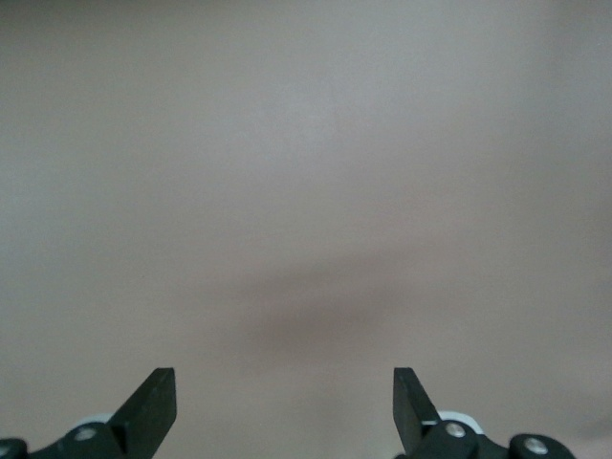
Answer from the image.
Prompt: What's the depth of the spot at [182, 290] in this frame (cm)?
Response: 62.1 cm

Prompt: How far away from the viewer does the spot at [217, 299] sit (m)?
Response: 0.623 m

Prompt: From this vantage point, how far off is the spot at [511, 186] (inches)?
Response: 23.2 in

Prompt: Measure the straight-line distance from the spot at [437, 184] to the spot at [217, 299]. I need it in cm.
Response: 40.7 cm

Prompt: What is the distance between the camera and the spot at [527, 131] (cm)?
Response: 57.6 cm

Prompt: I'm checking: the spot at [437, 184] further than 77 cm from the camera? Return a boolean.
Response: false

